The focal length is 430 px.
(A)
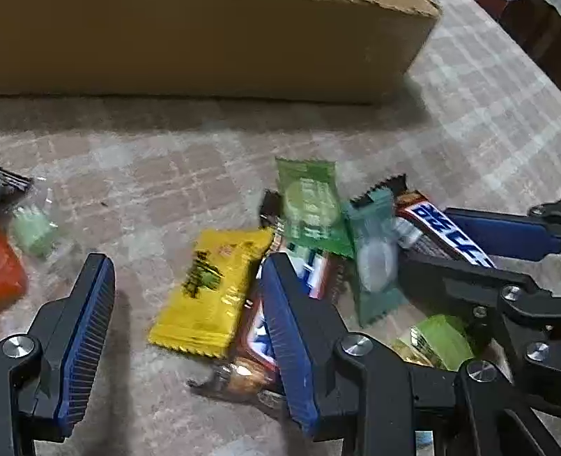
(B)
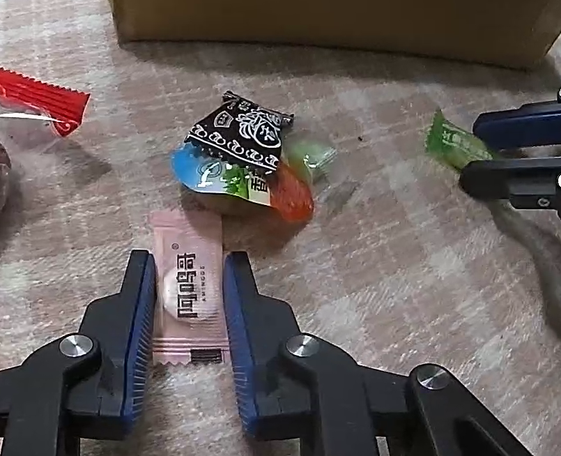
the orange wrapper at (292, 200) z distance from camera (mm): 137
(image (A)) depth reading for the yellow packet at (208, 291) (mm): 130
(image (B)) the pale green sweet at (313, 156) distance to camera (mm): 143
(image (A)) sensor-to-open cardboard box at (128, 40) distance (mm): 136
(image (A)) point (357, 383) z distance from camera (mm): 79
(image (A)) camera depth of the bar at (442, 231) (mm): 165
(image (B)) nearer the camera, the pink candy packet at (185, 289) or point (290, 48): pink candy packet at (185, 289)
